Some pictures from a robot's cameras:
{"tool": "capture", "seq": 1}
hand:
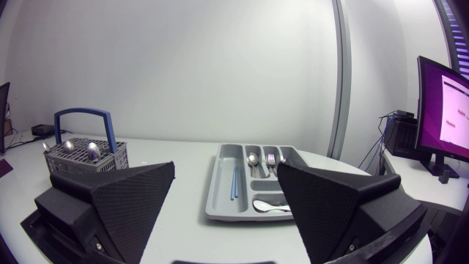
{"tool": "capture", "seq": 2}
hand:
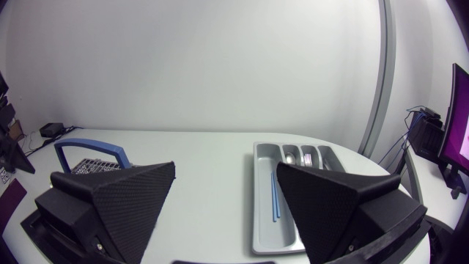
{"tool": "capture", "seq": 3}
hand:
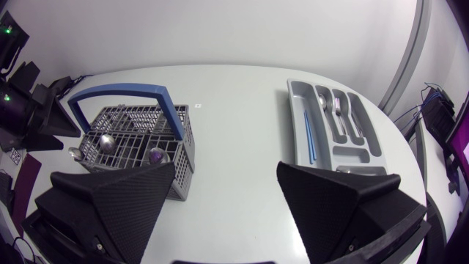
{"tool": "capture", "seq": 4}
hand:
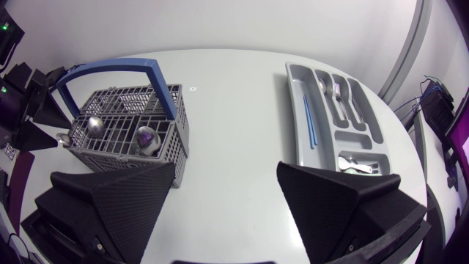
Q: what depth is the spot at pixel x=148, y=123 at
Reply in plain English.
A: About 22.2 cm from the camera.
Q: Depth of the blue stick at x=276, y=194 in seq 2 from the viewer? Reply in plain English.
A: About 39.4 cm.
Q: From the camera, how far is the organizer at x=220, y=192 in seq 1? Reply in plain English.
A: 39.9 cm or so.
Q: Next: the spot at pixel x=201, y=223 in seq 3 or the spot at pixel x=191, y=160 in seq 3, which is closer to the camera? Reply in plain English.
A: Should be the spot at pixel x=201, y=223 in seq 3.
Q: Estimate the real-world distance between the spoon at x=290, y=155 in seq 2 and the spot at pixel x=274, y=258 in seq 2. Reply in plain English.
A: Estimated: 34.4 cm.
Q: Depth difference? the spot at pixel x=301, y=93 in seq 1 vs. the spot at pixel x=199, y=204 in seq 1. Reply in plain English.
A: My estimate is 46.6 cm.
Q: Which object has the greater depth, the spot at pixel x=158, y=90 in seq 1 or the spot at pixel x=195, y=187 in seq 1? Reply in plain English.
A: The farther one is the spot at pixel x=158, y=90 in seq 1.
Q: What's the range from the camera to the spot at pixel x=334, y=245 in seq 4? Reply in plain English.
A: Roughly 4.6 cm.
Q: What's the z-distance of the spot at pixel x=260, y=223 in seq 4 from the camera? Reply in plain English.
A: I'd estimate 24.2 cm.
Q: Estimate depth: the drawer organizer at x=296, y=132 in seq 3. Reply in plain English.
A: Roughly 35.5 cm.
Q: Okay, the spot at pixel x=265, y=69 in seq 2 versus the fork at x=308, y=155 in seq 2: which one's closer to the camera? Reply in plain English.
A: The fork at x=308, y=155 in seq 2, by the look of it.
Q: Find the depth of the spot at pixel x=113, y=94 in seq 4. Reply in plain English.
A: Maybe 27.1 cm.
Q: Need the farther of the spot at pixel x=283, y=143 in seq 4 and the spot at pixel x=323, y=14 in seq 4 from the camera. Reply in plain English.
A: The spot at pixel x=323, y=14 in seq 4 is more distant.
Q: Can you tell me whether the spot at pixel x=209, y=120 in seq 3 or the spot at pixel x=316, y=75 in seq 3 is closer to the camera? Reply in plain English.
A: The spot at pixel x=209, y=120 in seq 3.
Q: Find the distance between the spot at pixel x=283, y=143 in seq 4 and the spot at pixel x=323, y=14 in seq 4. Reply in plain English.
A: I'd say 55.8 cm.
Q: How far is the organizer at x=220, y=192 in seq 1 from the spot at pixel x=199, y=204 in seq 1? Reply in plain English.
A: I get 7.2 cm.
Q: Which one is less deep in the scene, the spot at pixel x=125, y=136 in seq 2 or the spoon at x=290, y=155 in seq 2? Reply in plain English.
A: The spoon at x=290, y=155 in seq 2 is nearer the lens.
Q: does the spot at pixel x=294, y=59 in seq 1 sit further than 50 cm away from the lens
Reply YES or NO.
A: YES.
